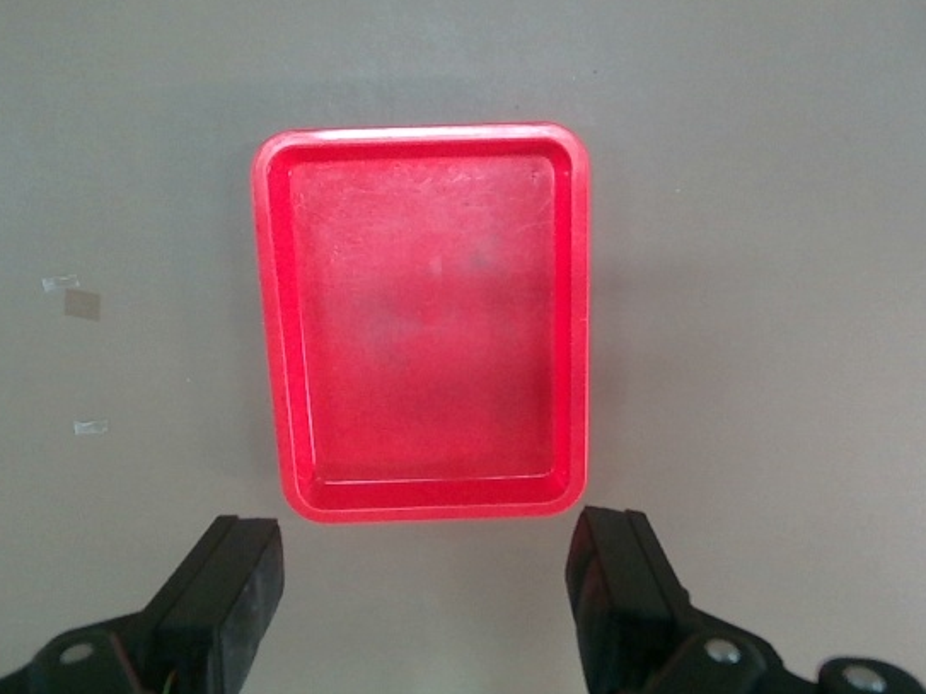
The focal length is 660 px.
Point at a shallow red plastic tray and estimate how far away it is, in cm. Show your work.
Location: (422, 251)
Edge pixels: (419, 128), (431, 517)
Apparent size = sqrt((431 - 419)**2 + (517 - 128)**2) = 389 px
Real size ~ 32.6 cm
Distance = focal length * real size / apparent size = 660 * 32.6 / 389 = 55.3 cm
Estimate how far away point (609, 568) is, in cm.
19.9
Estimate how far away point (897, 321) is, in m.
0.573
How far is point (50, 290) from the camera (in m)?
0.557
